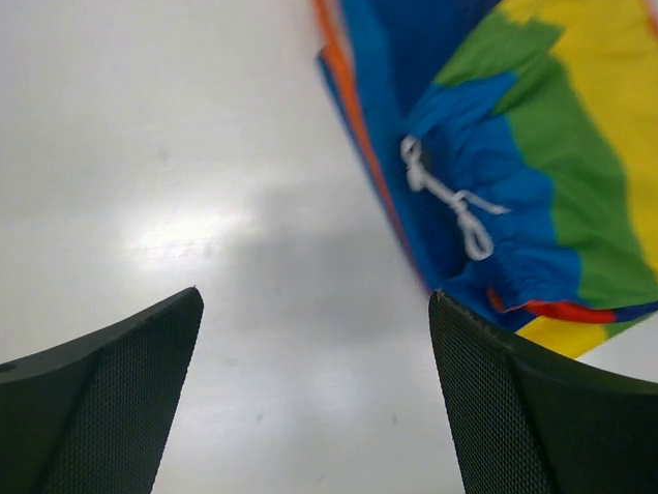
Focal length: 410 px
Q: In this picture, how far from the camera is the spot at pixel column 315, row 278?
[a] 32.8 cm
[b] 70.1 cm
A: a
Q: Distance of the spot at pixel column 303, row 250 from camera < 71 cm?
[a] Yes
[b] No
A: a
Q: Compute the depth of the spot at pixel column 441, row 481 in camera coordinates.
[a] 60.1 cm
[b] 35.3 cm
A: b
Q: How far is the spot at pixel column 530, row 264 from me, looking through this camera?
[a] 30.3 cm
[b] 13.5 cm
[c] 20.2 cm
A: a
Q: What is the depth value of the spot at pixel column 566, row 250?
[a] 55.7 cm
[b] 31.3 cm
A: b
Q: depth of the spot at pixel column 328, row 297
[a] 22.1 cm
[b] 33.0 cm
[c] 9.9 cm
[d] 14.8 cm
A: b
